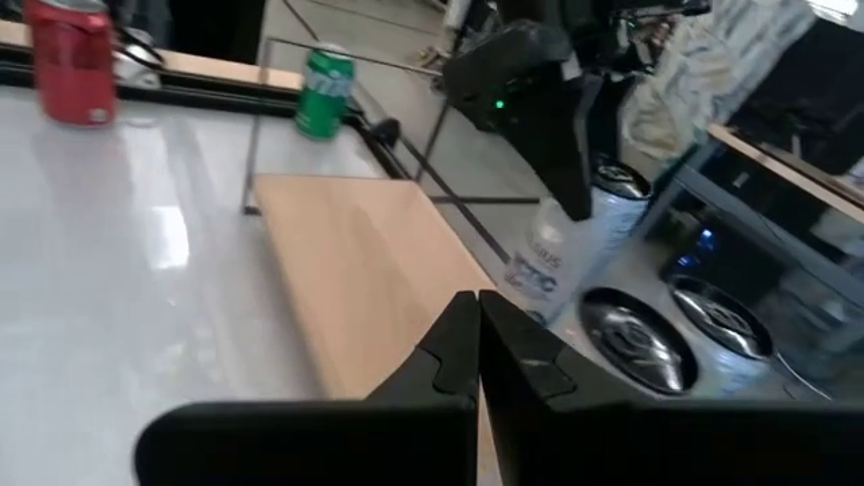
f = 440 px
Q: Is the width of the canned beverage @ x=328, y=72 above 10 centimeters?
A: No.
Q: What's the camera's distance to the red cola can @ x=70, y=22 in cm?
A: 40.9 centimeters.
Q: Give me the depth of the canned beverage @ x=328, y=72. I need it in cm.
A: 57.7 centimeters.
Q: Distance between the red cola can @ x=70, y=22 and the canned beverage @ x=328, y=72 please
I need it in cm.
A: 26.6 centimeters.
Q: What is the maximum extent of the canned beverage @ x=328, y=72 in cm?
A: 13.1 centimeters.
